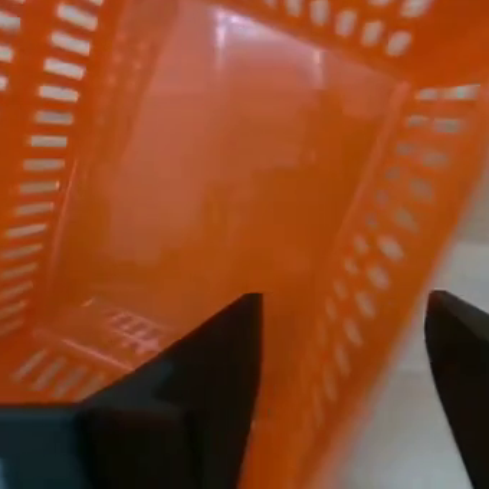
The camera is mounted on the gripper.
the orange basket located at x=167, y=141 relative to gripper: left by 5 cm / up by 3 cm / forward by 5 cm
